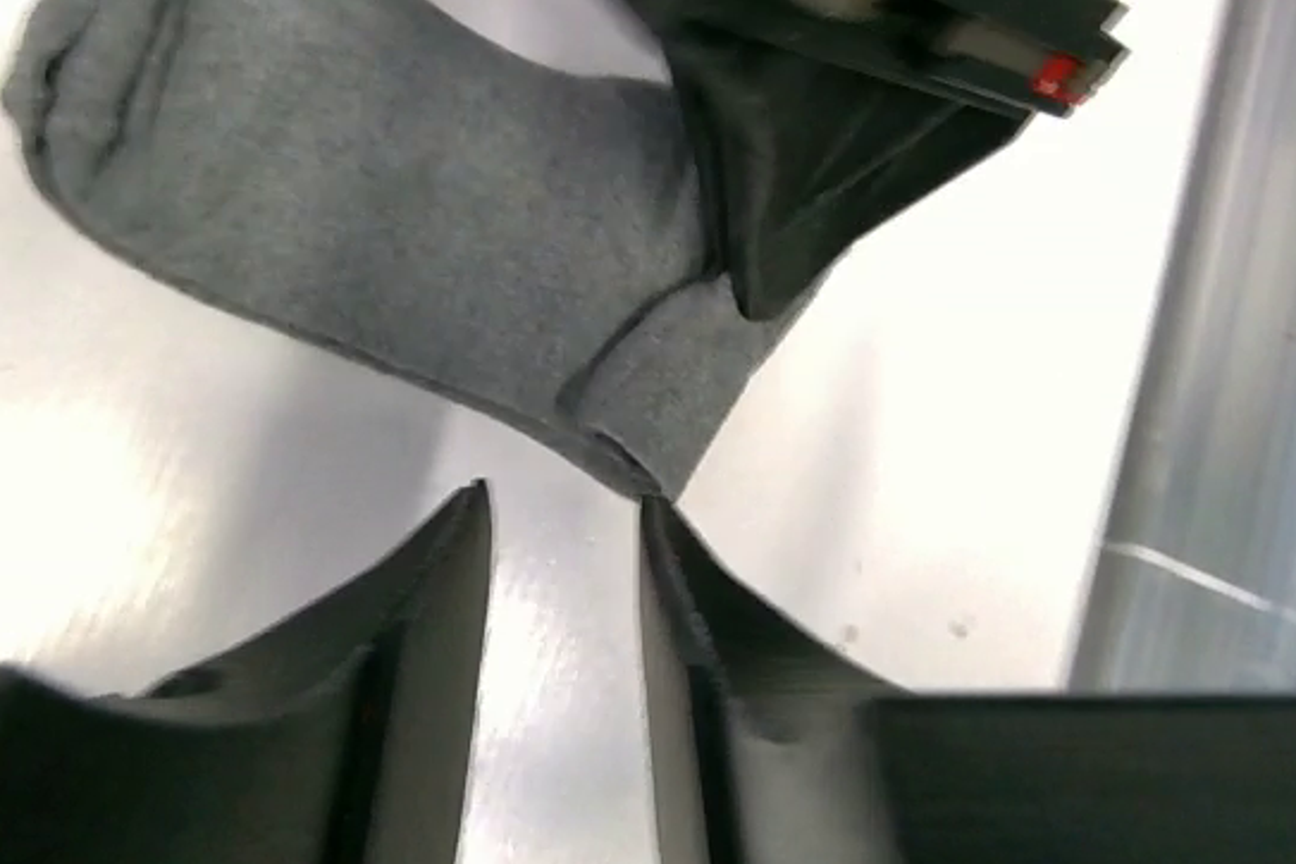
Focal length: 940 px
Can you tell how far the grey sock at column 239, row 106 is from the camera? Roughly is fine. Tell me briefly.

8 inches, roughly.

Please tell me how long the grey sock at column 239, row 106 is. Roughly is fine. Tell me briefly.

Somewhere around 7 inches.

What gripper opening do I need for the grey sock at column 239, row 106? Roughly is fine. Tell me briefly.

3 inches, roughly.

